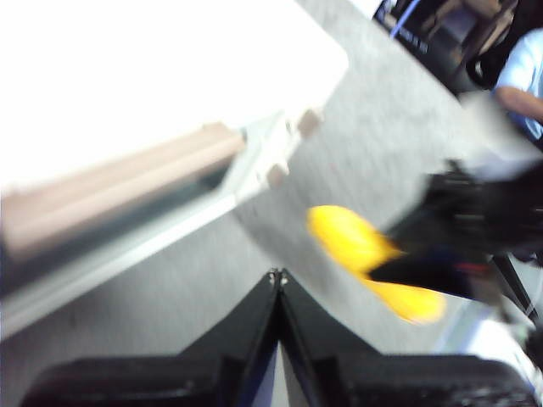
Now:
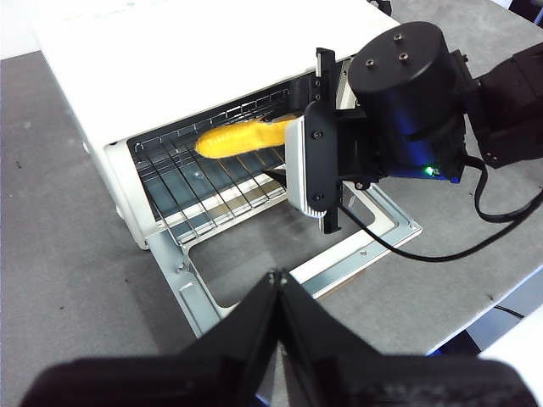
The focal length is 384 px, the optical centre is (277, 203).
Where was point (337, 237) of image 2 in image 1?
hidden
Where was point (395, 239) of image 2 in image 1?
hidden
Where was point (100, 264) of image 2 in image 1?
out of view
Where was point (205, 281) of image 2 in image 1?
out of view
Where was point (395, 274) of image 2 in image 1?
hidden
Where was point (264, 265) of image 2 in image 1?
hidden
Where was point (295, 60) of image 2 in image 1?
[204, 89]
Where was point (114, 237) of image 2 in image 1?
out of view
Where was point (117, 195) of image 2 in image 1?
out of view
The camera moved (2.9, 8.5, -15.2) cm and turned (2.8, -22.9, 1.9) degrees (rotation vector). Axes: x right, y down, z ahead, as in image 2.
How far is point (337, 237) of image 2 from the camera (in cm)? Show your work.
Match in image 1: hidden, so can't triangulate
Estimated depth ≈ 49.9 cm
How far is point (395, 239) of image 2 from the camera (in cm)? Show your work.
Match in image 1: hidden, so can't triangulate
Estimated depth ≈ 45.4 cm
